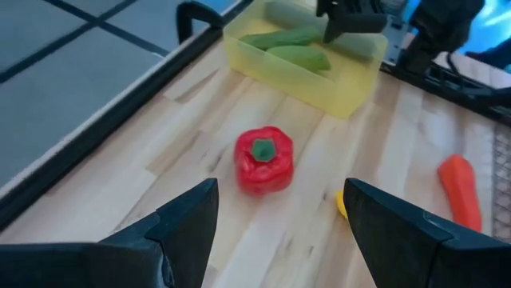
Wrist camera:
How far away from the fingertips is the glossy red pepper at (x=263, y=160)? around 0.181 m
